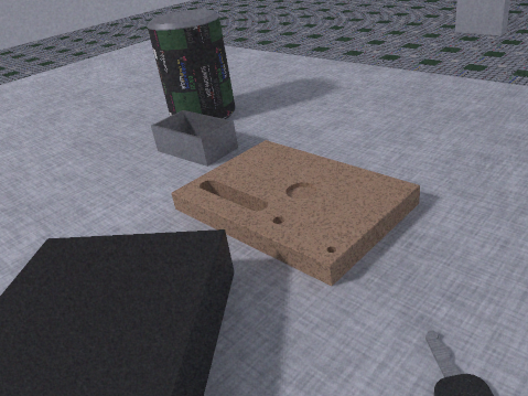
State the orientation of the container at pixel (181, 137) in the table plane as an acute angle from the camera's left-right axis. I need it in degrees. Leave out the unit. 40
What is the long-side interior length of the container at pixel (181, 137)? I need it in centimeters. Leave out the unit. 7
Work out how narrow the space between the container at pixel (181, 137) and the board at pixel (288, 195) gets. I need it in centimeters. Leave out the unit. 3
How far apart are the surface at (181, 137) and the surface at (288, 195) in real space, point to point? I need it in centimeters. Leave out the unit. 14
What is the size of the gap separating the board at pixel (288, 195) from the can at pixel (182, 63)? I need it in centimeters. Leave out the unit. 10
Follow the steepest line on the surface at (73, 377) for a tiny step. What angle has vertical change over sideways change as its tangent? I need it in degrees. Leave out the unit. 0
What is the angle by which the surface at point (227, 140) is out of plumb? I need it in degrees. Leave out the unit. 0
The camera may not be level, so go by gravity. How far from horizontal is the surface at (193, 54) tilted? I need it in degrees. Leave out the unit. 90
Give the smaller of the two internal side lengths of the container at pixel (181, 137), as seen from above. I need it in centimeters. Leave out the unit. 4
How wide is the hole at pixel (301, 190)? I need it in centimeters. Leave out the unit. 2
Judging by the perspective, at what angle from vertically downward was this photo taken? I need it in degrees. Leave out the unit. 59
